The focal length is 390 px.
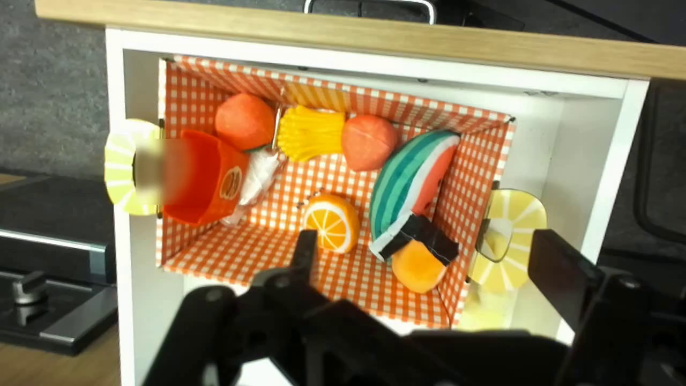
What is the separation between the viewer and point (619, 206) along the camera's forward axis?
1.085 m

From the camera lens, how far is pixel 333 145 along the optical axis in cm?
37.4

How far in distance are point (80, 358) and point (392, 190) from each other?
1.436ft

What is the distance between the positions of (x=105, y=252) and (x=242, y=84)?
0.445 m

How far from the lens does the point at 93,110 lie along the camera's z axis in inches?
48.07

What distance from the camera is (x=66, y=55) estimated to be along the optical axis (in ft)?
3.913

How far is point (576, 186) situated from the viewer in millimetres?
320

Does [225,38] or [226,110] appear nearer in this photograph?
[225,38]

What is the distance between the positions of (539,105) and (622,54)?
110 mm

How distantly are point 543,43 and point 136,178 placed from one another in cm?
31.7

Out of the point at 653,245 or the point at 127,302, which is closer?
the point at 127,302

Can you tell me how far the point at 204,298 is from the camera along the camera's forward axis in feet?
0.345

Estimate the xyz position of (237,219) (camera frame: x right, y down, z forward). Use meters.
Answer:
(-0.112, 0.027, 0.411)

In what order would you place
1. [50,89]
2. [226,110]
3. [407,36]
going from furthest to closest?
1. [50,89]
2. [226,110]
3. [407,36]

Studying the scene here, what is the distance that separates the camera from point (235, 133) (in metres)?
0.355

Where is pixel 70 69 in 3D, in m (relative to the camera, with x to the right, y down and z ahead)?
(-0.837, -0.379, 1.202)

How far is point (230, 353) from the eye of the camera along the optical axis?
11.1cm
